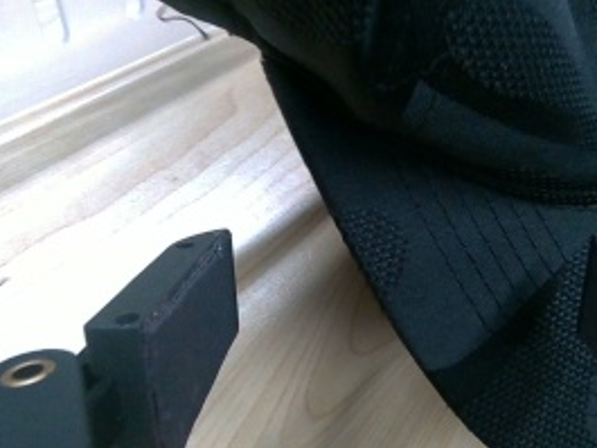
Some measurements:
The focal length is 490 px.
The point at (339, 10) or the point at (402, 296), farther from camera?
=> point at (402, 296)
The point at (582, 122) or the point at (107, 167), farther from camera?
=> point at (107, 167)
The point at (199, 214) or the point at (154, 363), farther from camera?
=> point at (199, 214)
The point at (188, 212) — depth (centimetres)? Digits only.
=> 20.9
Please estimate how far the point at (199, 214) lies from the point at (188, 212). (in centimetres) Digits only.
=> 0.5
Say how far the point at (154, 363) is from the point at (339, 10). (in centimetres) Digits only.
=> 5.9
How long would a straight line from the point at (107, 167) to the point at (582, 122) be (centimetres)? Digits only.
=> 18.1
